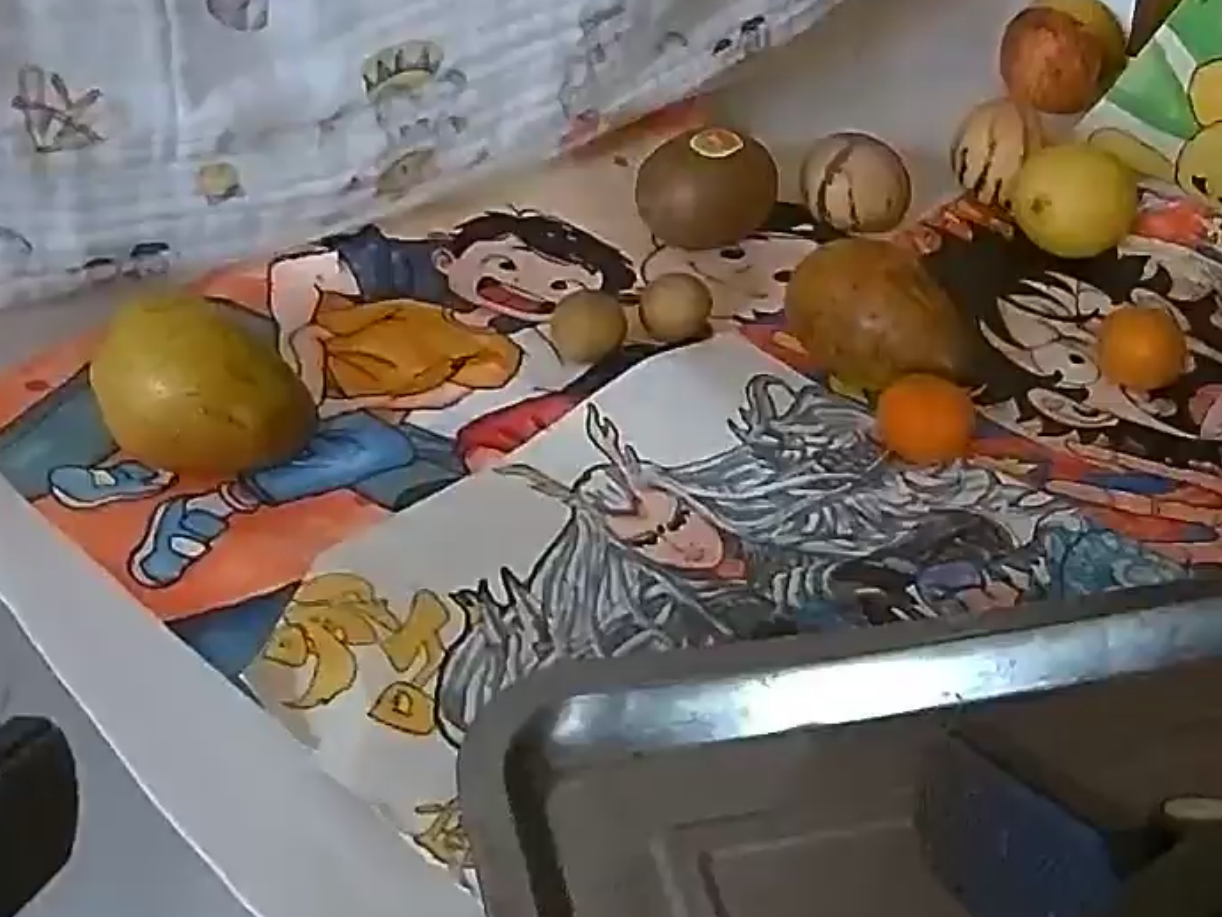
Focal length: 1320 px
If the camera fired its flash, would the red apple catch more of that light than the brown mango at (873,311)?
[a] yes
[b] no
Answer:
b
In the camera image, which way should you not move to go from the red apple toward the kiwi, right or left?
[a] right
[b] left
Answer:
a
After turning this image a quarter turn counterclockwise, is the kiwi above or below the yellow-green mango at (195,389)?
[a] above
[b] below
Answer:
a
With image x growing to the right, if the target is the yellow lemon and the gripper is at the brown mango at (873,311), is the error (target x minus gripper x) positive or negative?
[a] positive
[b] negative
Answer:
a
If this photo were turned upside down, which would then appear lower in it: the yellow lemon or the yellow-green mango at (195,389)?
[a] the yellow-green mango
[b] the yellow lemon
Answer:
b
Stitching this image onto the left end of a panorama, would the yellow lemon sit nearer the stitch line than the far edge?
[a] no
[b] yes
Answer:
b
